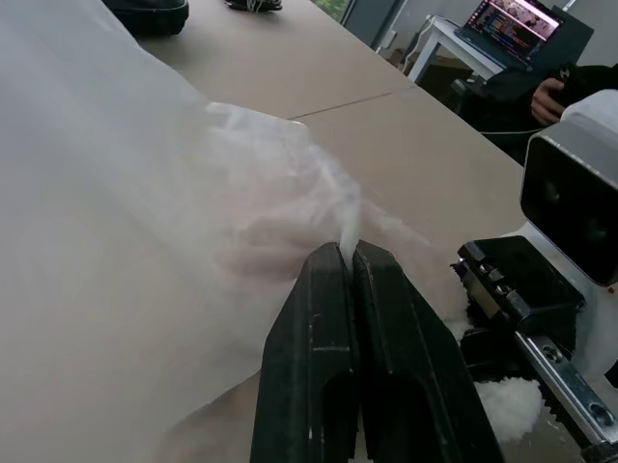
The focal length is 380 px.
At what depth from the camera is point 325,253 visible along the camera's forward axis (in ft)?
0.271

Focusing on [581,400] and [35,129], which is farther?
[35,129]

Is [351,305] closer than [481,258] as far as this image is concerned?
Yes

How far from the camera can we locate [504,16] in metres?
1.307

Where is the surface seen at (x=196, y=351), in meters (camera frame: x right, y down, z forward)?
(-0.047, 0.050, 0.162)

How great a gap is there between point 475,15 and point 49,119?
1535 millimetres

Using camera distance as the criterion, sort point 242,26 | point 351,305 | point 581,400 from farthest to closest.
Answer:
point 242,26 → point 581,400 → point 351,305

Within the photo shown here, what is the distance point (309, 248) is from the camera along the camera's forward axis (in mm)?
100

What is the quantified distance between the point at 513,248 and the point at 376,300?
112 mm

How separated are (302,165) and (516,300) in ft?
0.297

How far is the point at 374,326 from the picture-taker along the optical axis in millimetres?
64

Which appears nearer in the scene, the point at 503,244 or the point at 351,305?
the point at 351,305

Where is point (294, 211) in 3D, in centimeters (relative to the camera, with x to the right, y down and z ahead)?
(-0.4, -0.6, 10.7)

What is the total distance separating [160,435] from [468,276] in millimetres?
142

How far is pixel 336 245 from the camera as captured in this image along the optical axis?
88 mm

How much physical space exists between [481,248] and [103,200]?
0.179m

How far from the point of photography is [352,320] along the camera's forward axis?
0.213 ft

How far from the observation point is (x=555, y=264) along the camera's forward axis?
0.153 m

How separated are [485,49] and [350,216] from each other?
146.1 cm

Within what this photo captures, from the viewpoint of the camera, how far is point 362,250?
3.35 inches

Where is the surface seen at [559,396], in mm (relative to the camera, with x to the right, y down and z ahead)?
(75, 49, 112)

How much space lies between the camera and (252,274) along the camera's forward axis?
4.47 inches

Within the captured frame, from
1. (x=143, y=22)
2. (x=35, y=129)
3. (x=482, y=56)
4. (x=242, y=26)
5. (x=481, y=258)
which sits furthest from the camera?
(x=482, y=56)
